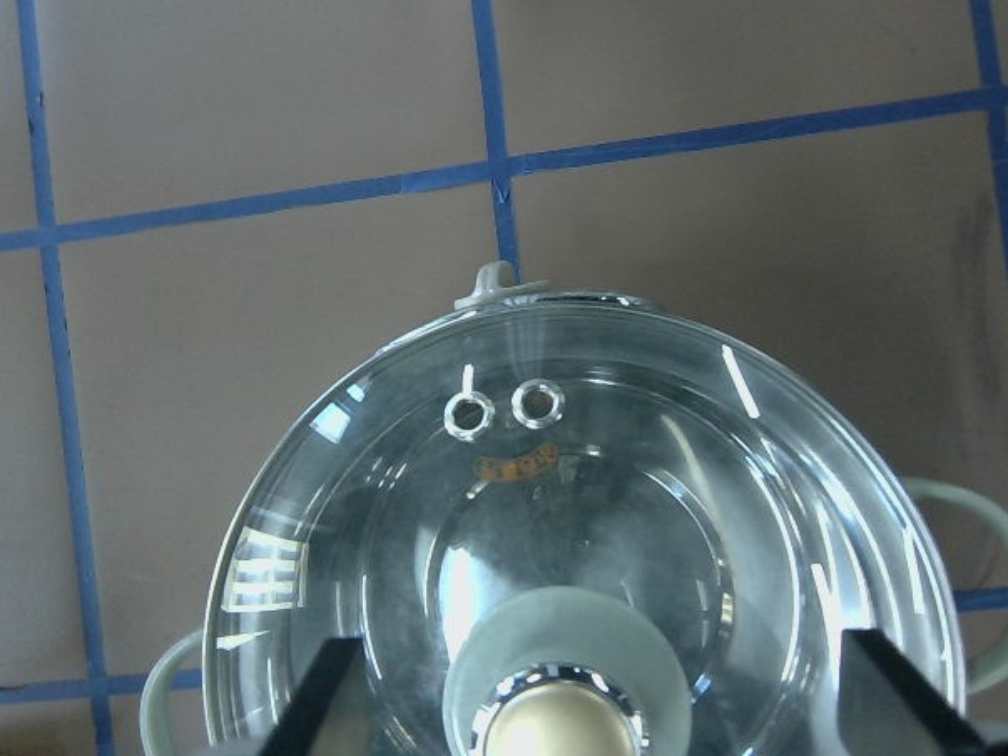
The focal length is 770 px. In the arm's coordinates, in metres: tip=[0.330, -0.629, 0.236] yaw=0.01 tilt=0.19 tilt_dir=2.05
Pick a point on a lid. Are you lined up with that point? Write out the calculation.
Lid: pixel (559, 492)
Where the gripper would land: (601, 587)
Error right in the image ≈ -0.019 m
Error up in the image ≈ 0.017 m
Image right, in the arm's axes = (cos(yaw), sin(yaw)) = (cos(0.01), sin(0.01)) = (1.000, 0.010)
Image up, in the arm's axes = (-sin(yaw), cos(yaw)) = (-0.010, 1.000)
Move = error right * image right + error up * image up = -0.019 * (1.000, 0.010) + 0.017 * (-0.010, 1.000) = (-0.019, 0.017) m
New position = tip + move = (0.330, -0.629) + (-0.019, 0.017) = (0.311, -0.612) m
Distance to move = sqrt((-0.019)^2 + 0.017^2) = 0.025 m
Lined up (within 0.02 m)? 0.025 >= 0.02, so no
